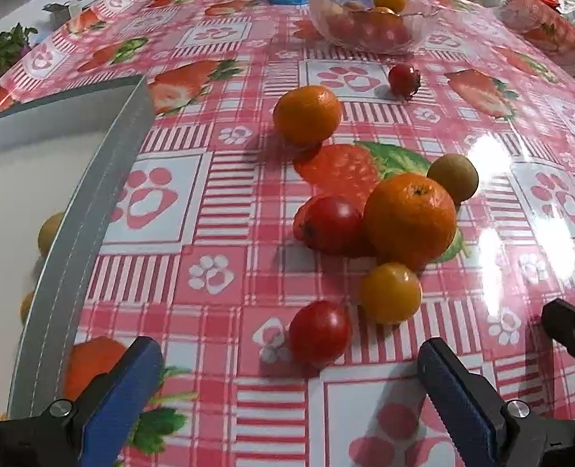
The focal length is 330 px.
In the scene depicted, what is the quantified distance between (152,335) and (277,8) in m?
0.419

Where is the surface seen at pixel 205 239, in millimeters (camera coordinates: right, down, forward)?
(-38, 3, 148)

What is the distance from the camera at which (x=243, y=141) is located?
0.618ft

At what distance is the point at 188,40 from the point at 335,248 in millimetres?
304

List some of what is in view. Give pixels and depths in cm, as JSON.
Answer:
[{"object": "cherry tomato", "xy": [404, 79], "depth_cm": 20.7}, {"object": "tray", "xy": [85, 225], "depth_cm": 12.9}]

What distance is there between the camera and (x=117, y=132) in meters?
0.155

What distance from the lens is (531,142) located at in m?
0.192

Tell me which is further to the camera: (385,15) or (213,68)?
(213,68)

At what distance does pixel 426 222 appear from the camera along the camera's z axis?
11.6 centimetres

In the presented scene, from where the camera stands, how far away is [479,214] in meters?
0.152

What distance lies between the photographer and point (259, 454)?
0.095m

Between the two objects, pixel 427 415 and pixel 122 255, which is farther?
pixel 122 255

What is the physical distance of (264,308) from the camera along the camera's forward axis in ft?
0.418

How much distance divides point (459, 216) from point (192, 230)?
133 mm

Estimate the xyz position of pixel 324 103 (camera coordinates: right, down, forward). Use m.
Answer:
(0.019, -0.069, 0.163)

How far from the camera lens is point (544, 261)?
134 millimetres

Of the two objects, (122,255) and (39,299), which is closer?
(39,299)

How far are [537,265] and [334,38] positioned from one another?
0.247m
